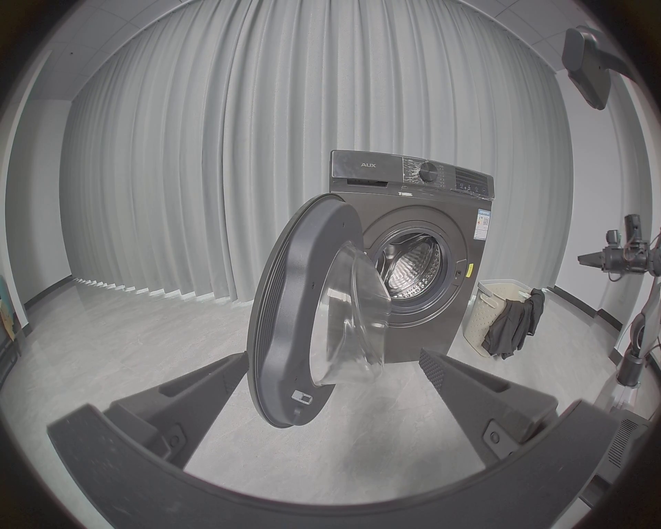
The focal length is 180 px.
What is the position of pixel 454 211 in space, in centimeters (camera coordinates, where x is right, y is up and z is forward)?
(40.8, 17.1, 50.1)

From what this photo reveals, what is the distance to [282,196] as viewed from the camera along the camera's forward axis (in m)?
0.988

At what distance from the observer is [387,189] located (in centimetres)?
48.9

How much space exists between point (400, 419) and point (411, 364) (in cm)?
28.9

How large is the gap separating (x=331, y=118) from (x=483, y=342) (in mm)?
1439

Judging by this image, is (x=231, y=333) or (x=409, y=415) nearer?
(x=409, y=415)

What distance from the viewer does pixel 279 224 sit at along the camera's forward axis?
1056 millimetres

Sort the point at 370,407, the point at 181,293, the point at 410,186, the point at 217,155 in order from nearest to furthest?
the point at 410,186, the point at 370,407, the point at 217,155, the point at 181,293

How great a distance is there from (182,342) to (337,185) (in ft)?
3.597

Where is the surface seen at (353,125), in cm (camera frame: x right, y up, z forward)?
(12.7, 77.3, 84.0)

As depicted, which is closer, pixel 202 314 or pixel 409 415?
pixel 409 415

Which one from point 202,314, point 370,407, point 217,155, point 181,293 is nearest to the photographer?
point 370,407

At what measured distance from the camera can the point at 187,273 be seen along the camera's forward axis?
1.155 meters

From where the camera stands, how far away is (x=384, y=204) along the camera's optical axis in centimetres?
50.5

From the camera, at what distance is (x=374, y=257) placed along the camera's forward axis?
0.550 metres

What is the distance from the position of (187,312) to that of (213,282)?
11.59 inches

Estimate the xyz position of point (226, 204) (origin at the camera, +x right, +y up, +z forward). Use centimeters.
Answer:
(-62.5, 35.9, 95.3)

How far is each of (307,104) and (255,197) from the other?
0.643 meters

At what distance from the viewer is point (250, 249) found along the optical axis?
3.641ft

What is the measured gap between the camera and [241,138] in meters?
0.865

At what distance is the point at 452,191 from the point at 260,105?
1086mm

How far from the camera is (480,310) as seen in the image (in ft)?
2.429

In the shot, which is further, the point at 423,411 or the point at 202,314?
the point at 202,314
